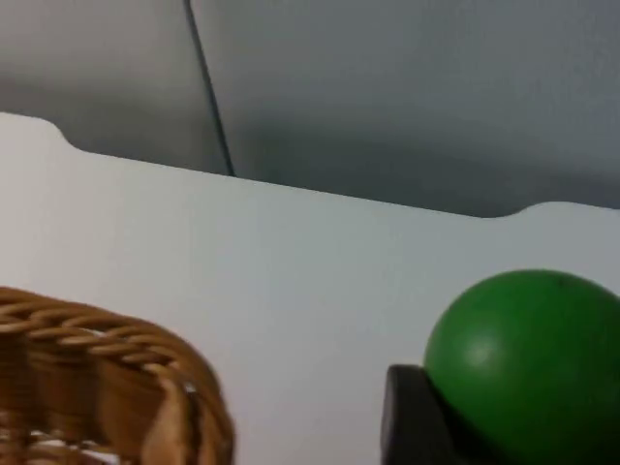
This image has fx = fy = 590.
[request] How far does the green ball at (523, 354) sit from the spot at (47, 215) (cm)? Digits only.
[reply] 43.0
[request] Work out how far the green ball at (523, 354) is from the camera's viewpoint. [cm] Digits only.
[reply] 10.7
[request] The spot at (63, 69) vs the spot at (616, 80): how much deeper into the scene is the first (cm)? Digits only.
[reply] 14.0
